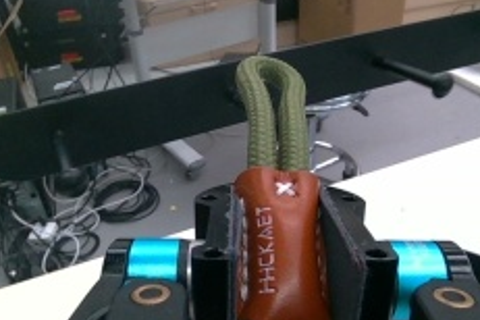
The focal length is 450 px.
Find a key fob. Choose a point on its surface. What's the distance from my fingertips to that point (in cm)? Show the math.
Where the fingertips would meet: at (271, 233), depth ≈ 11.4 cm
Key fob: at (281, 267), depth ≈ 8.8 cm
Forward = object depth − fingertip depth = 8.8 − 11.4 = -2.6 cm
Right of the fingertips ≈ 0.0 cm
Down from the fingertips ≈ 0.5 cm
Distance = √(forward² + right² + down²) = √((-2.6)² + 0.0² + 0.5²) = 2.6 cm
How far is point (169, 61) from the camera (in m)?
1.809
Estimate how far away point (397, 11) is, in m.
2.181
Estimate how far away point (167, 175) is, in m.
1.725
